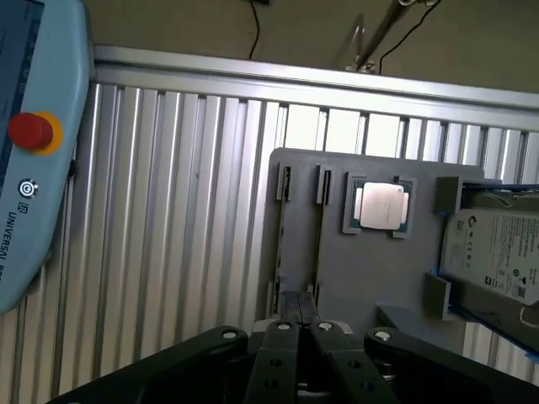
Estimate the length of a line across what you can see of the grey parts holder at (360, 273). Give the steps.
True size: about 17.1 cm
Edge pixels: (264, 234), (438, 255)
Size in pixels = sqrt((438 - 264)^2 + (255 - 234)^2) = 175 px
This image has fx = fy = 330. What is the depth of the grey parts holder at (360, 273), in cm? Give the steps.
Depth = focal length * true size / size in pixels = 330 * 17.1 / 175 = 32.2 cm
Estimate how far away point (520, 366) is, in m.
0.33
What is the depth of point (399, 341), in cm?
9.9
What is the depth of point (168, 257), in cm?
32.9
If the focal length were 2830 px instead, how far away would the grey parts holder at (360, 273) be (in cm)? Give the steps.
Depth = focal length * true size / size in pixels = 2830 * 17.1 / 175 = 276.5 cm
